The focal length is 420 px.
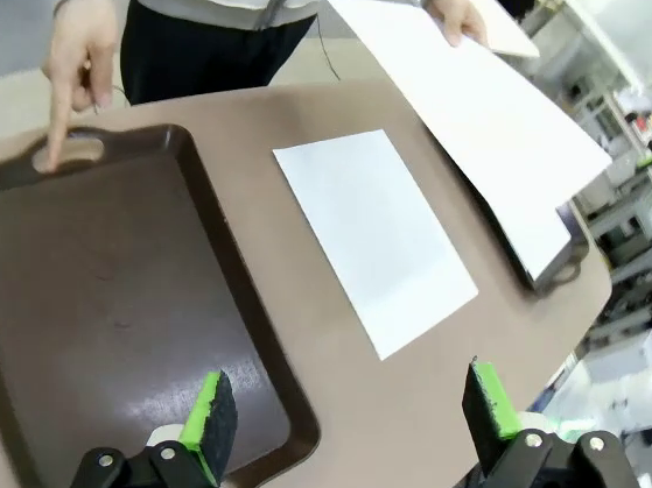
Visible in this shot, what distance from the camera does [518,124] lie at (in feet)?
1.266

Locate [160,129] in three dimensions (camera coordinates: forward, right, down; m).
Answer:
(0.444, -0.189, -0.130)

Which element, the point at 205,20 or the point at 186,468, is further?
the point at 205,20

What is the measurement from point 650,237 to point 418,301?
185.8cm

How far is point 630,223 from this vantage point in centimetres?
255.8

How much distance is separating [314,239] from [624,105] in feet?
6.422

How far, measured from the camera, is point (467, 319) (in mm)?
573

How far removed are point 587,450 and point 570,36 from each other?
403.4 cm

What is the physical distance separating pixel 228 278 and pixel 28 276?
20.8 centimetres

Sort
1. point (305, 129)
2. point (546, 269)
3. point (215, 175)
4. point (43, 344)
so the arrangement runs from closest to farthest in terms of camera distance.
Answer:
point (43, 344) < point (215, 175) < point (305, 129) < point (546, 269)

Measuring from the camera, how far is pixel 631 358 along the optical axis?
1658mm

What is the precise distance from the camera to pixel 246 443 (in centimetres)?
37.2

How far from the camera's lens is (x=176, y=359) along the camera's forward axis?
376mm

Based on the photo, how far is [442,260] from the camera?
59.6 centimetres

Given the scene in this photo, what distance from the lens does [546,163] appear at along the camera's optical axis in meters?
0.362

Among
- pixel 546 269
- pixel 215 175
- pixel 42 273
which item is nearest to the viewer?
pixel 42 273

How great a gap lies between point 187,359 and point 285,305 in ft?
0.411

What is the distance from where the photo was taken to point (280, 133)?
21.83 inches

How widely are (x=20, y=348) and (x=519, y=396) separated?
643 millimetres

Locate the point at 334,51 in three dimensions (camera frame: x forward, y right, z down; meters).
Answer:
(2.110, 0.039, -1.035)

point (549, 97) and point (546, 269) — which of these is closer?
point (546, 269)

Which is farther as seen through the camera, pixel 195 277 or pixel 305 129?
pixel 305 129

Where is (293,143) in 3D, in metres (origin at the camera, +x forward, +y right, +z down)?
(0.558, -0.044, -0.135)
